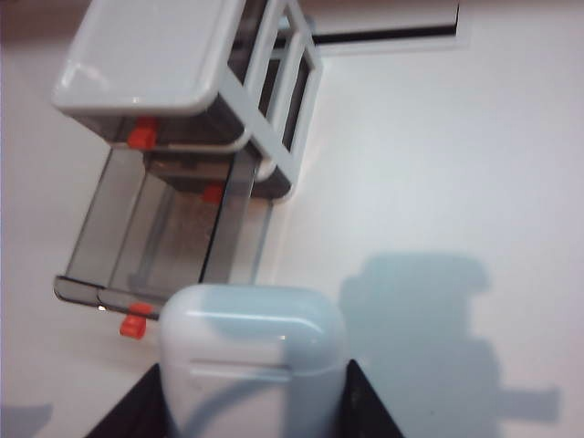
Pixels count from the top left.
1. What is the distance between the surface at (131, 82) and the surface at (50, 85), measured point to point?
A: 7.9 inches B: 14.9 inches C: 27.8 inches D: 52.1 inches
B
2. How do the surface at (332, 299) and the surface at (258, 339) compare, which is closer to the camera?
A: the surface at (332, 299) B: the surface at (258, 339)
B
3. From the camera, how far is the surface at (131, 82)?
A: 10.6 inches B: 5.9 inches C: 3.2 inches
A
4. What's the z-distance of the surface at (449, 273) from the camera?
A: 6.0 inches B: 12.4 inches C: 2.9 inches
B
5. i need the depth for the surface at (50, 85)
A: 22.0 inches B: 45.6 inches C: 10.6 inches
A
